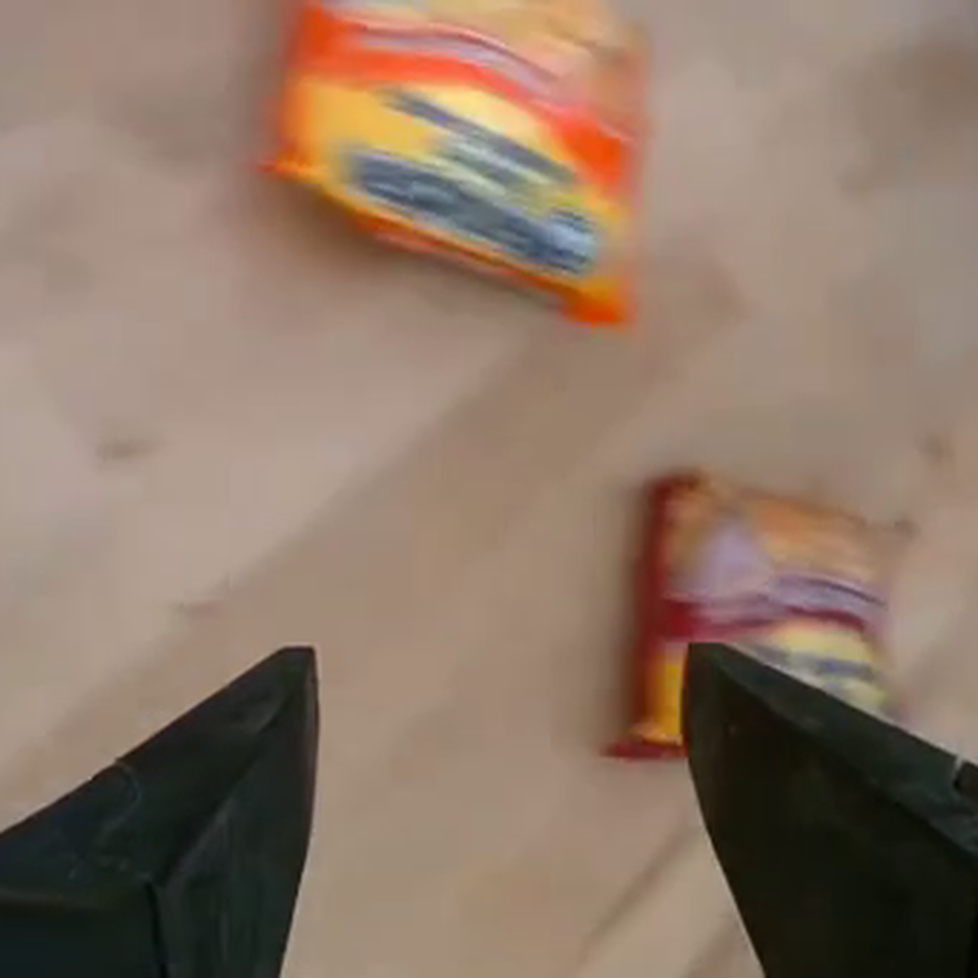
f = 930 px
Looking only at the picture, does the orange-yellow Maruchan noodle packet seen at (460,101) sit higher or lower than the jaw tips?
higher
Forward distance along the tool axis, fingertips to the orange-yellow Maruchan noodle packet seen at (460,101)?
around 216 mm
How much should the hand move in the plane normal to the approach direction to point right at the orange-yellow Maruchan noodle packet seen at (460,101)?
1 mm right; 81 mm up
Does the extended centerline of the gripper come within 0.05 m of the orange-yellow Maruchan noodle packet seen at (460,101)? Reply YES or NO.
NO
